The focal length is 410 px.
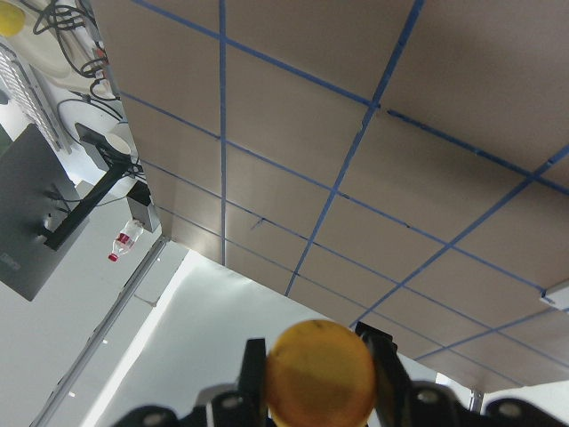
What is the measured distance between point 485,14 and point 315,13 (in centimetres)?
19.2

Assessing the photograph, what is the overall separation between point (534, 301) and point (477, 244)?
202mm

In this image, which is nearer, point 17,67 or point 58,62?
point 58,62

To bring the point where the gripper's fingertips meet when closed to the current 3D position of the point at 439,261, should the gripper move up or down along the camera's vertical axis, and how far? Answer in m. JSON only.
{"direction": "down", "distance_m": 0.039}

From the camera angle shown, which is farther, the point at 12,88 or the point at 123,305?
the point at 123,305

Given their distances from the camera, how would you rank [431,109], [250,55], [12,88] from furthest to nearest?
[12,88] > [250,55] > [431,109]

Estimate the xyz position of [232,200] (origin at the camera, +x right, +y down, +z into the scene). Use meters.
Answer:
(-0.131, -0.031, 1.005)

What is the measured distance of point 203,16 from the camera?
57.9cm

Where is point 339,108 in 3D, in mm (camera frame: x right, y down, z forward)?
(79, -156, 616)

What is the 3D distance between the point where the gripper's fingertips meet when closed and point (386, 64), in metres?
0.450

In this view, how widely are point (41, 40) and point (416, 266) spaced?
94.8 cm

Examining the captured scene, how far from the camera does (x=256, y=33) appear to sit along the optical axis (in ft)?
1.855

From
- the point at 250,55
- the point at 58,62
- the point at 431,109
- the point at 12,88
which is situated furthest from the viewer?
the point at 12,88

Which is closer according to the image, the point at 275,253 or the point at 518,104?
the point at 518,104

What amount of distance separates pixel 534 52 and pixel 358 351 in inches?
16.98

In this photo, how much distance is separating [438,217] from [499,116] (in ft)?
0.814

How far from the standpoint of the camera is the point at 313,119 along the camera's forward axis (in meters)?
0.657

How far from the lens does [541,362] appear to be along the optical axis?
1017 millimetres

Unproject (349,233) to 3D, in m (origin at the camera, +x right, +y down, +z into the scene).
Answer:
(0.138, 0.044, 0.900)

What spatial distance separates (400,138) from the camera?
0.611 metres

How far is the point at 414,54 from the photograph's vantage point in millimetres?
493

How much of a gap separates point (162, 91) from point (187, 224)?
564 millimetres

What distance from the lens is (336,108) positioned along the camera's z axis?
61.8 cm

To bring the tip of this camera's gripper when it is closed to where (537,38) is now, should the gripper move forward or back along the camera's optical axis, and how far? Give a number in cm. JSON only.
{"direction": "forward", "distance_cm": 26.0}

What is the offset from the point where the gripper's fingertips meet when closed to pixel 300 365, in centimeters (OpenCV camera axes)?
(-0.7, -0.6, -1.9)

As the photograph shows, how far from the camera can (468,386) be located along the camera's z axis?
1.395m

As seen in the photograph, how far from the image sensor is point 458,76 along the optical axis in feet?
1.613
